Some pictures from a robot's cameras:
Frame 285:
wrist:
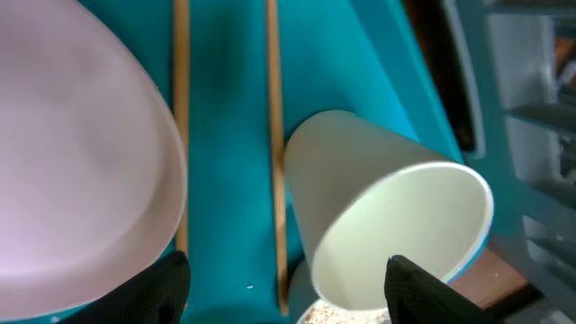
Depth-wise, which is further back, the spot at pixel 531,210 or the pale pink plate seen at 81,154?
the spot at pixel 531,210
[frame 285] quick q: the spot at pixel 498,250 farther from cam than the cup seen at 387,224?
yep
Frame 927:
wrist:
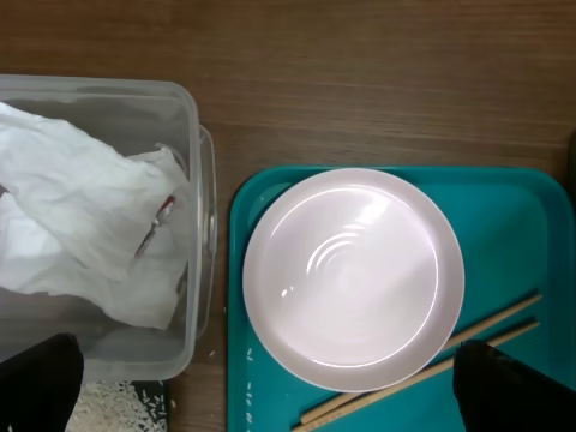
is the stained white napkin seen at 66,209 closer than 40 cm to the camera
yep
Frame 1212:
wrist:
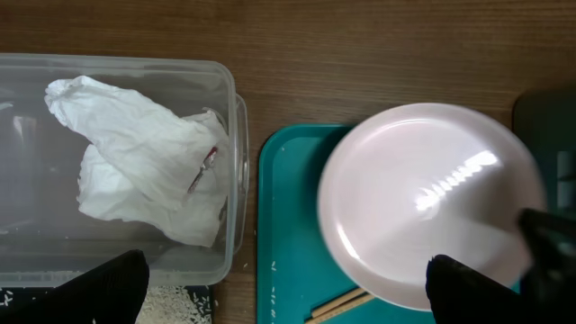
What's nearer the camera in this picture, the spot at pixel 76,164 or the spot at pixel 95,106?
the spot at pixel 95,106
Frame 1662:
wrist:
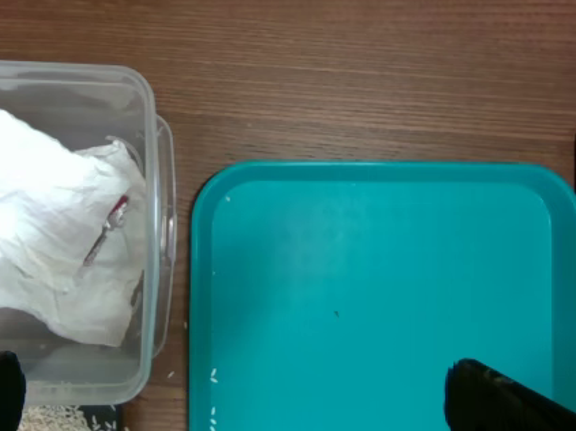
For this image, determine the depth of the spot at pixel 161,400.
33.0 cm
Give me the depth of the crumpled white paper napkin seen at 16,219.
27.2 cm
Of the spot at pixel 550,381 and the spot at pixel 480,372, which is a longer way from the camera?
the spot at pixel 550,381
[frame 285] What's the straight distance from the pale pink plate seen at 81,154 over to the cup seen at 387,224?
15.6 cm
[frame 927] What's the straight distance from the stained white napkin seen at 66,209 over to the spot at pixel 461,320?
34.3 cm
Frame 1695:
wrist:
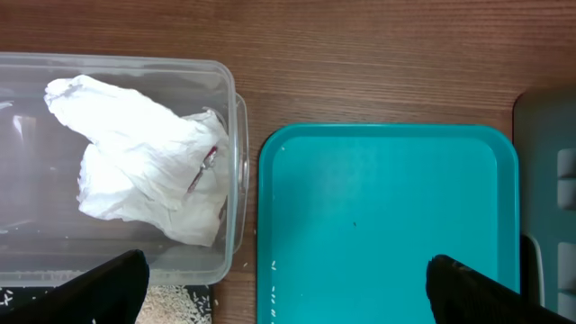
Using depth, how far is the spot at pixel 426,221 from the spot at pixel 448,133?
10.7 cm
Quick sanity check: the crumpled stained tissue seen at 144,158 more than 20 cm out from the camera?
yep
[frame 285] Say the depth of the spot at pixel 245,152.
16.9 cm
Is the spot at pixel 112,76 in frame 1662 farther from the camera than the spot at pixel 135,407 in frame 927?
nope
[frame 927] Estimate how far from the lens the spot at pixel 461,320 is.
35.5 cm
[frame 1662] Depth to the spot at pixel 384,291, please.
35.6 cm
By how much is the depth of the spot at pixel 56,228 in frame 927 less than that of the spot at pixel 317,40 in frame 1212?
7.0 cm
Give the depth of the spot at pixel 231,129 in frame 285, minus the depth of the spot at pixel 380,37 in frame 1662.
-20.7 cm
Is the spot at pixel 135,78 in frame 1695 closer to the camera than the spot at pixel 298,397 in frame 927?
yep
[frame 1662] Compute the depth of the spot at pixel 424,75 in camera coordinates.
37.2 cm
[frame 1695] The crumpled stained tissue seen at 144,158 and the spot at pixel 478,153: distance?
37.9 cm
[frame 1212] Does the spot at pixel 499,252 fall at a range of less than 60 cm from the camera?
yep
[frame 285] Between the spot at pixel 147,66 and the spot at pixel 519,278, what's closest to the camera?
the spot at pixel 147,66
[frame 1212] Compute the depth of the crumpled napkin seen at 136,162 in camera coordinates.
28.9 cm
